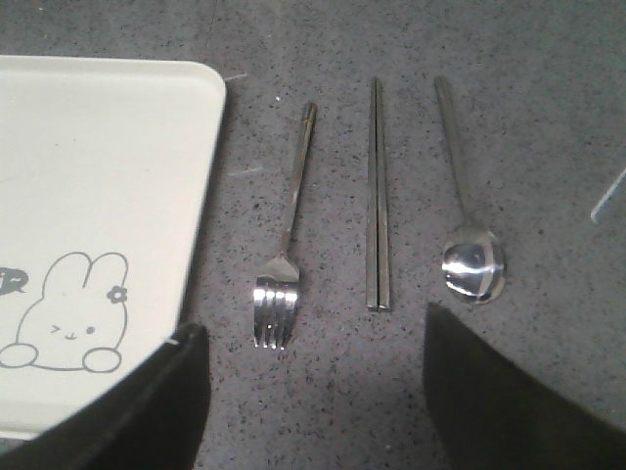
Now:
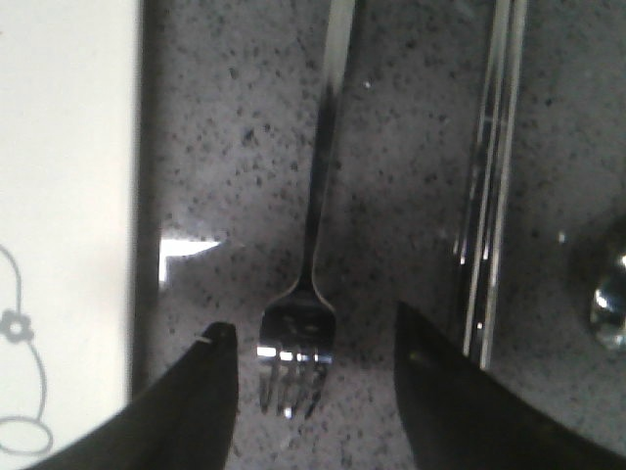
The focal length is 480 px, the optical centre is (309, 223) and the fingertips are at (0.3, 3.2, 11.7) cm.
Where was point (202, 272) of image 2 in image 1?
[227, 267]
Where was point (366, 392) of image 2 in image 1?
[320, 331]
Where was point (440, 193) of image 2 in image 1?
[354, 227]
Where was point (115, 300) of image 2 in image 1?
[176, 280]
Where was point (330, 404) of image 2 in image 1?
[297, 340]
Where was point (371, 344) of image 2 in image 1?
[322, 303]
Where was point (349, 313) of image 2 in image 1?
[308, 287]
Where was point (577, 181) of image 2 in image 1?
[424, 220]
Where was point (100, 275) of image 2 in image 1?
[171, 267]
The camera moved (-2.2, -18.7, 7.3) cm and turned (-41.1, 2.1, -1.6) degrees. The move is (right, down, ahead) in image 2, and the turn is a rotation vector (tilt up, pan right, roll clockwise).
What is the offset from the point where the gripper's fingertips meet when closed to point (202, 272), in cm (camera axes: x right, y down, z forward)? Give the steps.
Match in image 1: (227, 267)
Lens distortion: small
With the camera's turn undone = (227, 267) rotated by (41.1, -2.1, 1.6) degrees = (191, -129)
Disparity in y = -129 - 272 = -401 px
Pixels from centre = -129 - 223 = -352 px
Depth = (focal length · move down - pixels from centre · move ahead) / disparity = (480 · (-18.7) - (-352) · 7.3) / (-401) = (-8976 - (-2569.6)) / (-401) = -6406.4 / (-401) = 16.0 cm
Right of the camera = (x - centre x) · depth / focal length = (202 - 309) · 16.0 / 480 = -3.6 cm
Down from the camera = (y - centre y) · depth / focal length = (272 - 223) · 16.0 / 480 = 1.6 cm
Offset = (right, down, depth) - fingertips = (-3.6, 1.6, 16.0) - (0.3, 3.2, 11.7) = (-3.9, -1.6, 4.3) cm
Between the fingers? no
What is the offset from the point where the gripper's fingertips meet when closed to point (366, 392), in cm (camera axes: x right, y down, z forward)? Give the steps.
Match in image 1: (320, 331)
Lens distortion: small
With the camera's turn undone = (320, 331) rotated by (41.1, -2.1, 1.6) degrees = (304, -37)
Disparity in y = -37 - 392 = -429 px
Pixels from centre = -37 - 223 = -260 px
Depth = (focal length · move down - pixels from centre · move ahead) / disparity = (480 · (-18.7) - (-260) · 7.3) / (-429) = (-8976 - (-1898)) / (-429) = -7078 / (-429) = 16.5 cm
Right of the camera = (x - centre x) · depth / focal length = (366 - 309) · 16.5 / 480 = 2.0 cm
Down from the camera = (y - centre y) · depth / focal length = (392 - 223) · 16.5 / 480 = 5.8 cm
Offset = (right, down, depth) - fingertips = (2.0, 5.8, 16.5) - (0.3, 3.2, 11.7) = (1.7, 2.6, 4.8) cm
Between the fingers? no
